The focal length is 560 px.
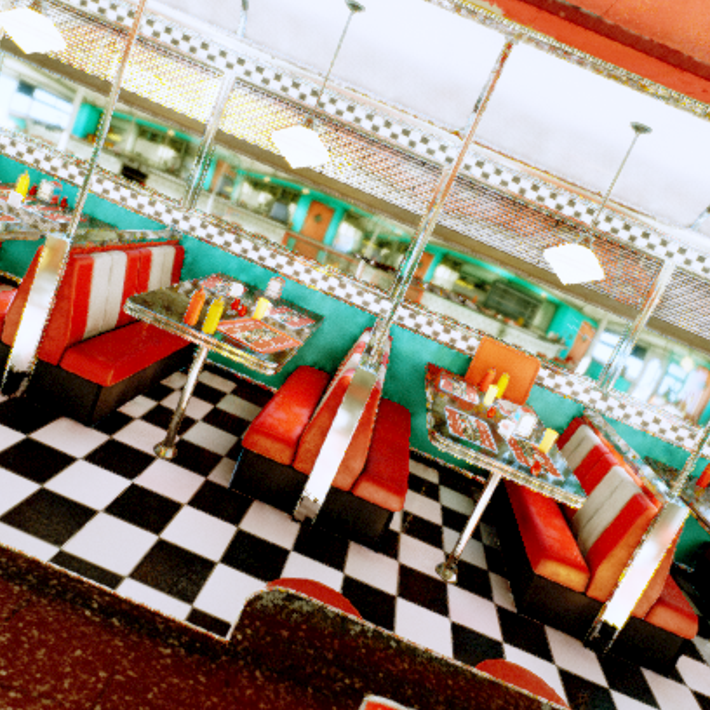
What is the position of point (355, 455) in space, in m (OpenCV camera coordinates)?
(0.01, 0.61, 3.51)

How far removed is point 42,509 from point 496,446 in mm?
2547

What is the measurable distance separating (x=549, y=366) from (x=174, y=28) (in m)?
4.28

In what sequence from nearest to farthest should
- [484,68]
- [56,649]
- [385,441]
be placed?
[56,649], [484,68], [385,441]

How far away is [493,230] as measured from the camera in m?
4.65

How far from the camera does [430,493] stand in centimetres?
472

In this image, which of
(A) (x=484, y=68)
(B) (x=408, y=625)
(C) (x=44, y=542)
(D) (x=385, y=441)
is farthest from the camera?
(D) (x=385, y=441)

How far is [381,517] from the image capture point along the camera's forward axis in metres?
3.60

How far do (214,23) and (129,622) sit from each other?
4.65 m

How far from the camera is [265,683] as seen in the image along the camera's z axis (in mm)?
1069

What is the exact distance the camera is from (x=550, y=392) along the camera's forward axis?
490 centimetres

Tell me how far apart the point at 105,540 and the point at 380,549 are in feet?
5.46

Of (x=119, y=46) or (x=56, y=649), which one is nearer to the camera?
(x=56, y=649)

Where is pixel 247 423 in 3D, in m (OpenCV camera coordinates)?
(-0.85, 0.54, 4.58)

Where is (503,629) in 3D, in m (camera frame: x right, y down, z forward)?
(0.90, 1.63, 3.45)

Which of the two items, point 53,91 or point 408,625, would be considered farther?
point 53,91

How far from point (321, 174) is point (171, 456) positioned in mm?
2535

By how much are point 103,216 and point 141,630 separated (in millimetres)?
4657

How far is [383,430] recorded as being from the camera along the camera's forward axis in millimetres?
4292

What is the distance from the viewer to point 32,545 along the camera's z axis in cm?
266

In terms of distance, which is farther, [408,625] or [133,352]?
[133,352]

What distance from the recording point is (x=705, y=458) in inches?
192

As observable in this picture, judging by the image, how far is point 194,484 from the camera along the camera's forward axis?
356 cm
